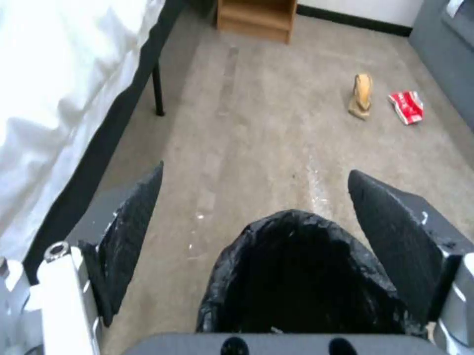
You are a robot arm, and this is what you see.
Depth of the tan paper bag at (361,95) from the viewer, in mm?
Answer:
997
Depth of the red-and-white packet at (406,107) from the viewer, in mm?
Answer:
1072
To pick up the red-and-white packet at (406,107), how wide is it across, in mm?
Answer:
124
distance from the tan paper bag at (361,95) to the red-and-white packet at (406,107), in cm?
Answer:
25.4
